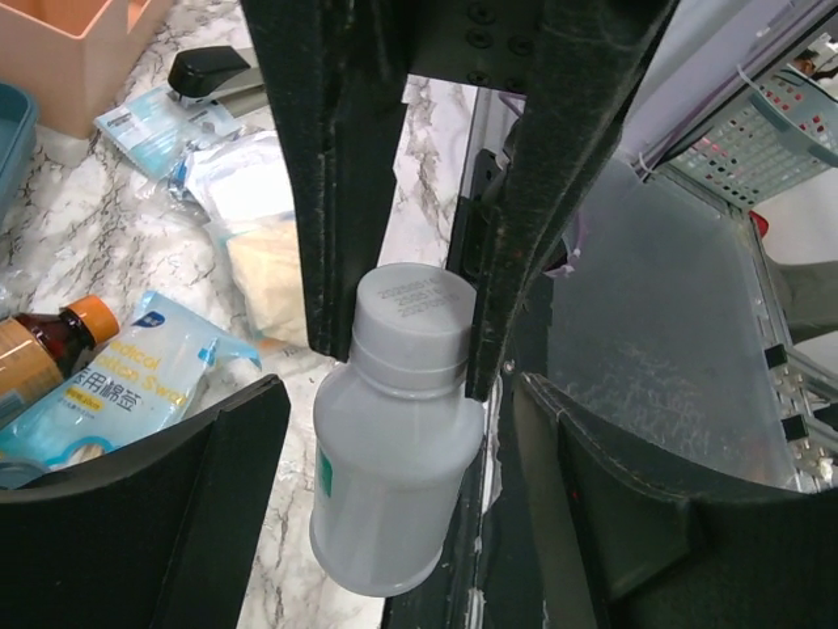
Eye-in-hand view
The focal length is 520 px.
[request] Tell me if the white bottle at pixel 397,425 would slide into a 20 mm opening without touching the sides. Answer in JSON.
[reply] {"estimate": false}
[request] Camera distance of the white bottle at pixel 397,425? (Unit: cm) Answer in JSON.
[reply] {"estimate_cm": 11.6}
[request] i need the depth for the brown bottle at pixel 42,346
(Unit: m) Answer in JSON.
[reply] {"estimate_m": 0.270}
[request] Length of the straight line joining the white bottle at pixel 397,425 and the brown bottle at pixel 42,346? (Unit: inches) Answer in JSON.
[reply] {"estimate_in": 9.9}
